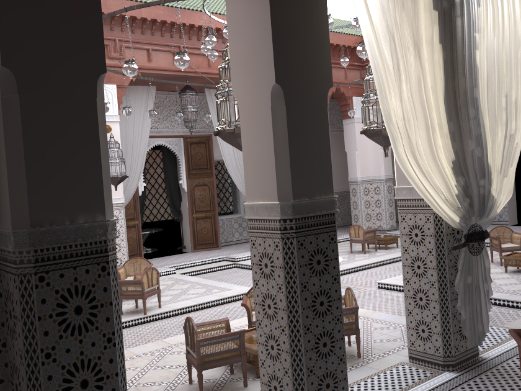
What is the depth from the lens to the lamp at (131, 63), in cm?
283.6
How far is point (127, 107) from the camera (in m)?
4.402
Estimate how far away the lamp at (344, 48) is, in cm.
486.8
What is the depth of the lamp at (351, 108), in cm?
577.8
